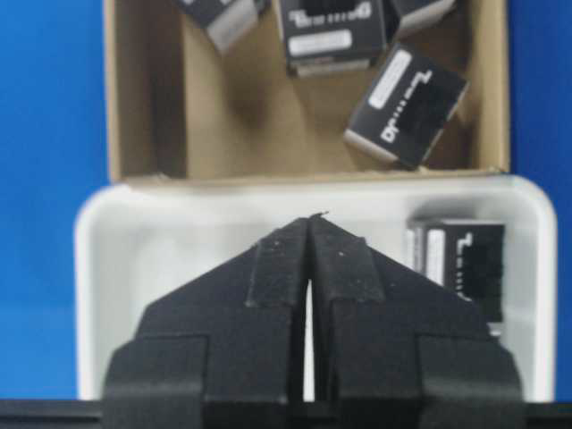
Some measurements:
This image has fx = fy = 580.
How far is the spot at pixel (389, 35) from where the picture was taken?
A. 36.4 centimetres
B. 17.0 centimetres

A

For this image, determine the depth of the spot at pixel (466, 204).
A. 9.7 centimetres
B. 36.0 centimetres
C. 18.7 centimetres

B

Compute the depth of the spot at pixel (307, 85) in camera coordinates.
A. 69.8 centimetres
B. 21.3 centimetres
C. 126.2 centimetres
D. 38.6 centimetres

D

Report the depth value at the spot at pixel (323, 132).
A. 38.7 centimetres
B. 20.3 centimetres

A

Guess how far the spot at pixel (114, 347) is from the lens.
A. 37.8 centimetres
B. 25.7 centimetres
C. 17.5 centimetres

A

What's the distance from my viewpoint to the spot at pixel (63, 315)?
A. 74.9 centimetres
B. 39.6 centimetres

B

